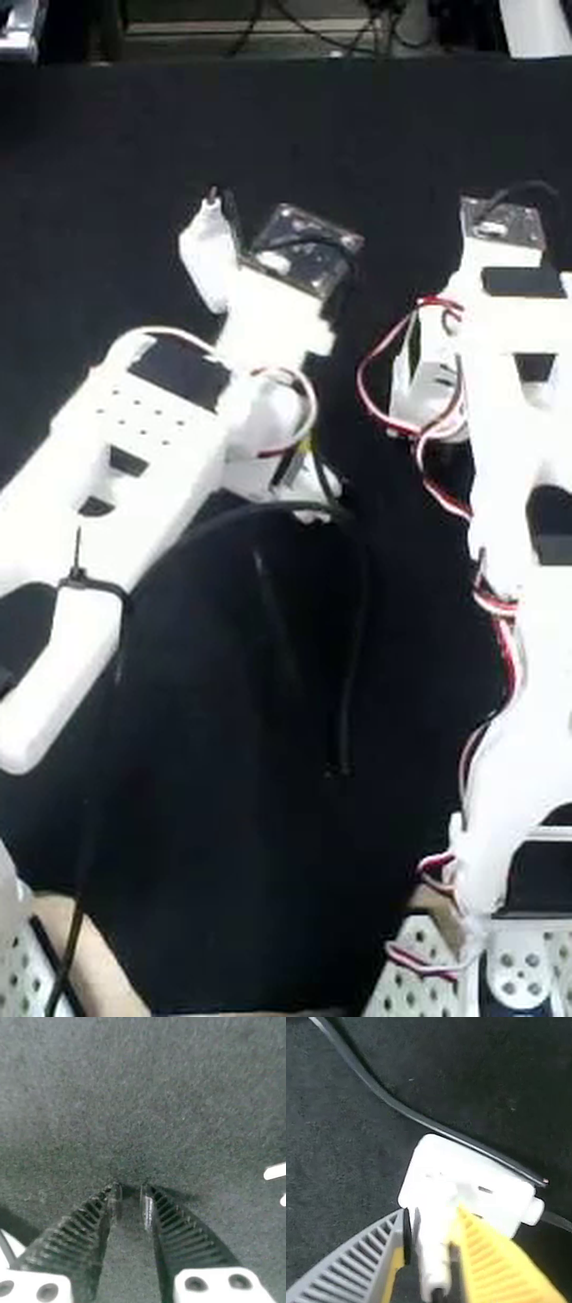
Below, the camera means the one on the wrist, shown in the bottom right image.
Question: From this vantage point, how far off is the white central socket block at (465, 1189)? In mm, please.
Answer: It's 138 mm away.

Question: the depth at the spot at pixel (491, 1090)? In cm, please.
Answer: Looks like 15.2 cm.

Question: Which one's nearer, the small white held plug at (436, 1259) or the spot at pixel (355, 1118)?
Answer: Closer: the small white held plug at (436, 1259)

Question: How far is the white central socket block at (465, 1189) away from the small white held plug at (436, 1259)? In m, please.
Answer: About 0.038 m.

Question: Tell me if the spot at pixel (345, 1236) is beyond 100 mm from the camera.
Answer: Yes

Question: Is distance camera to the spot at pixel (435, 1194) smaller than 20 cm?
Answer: Yes

